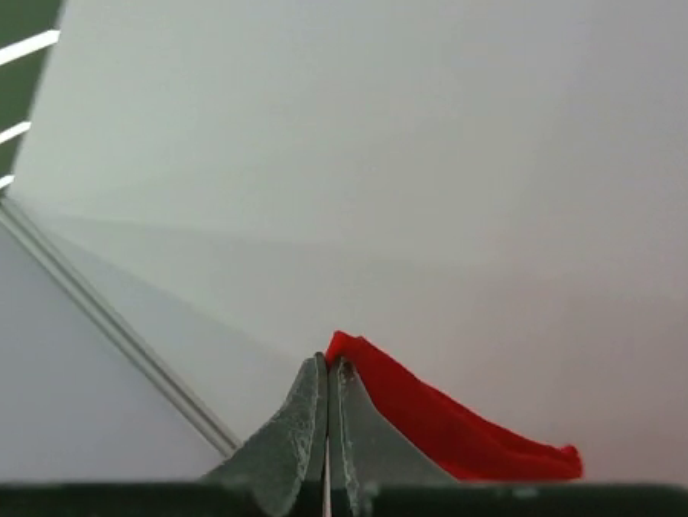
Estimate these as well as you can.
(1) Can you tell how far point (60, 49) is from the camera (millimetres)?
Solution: approximately 601 mm
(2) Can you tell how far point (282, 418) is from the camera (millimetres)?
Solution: approximately 101 mm
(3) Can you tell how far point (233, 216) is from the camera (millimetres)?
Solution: approximately 612 mm
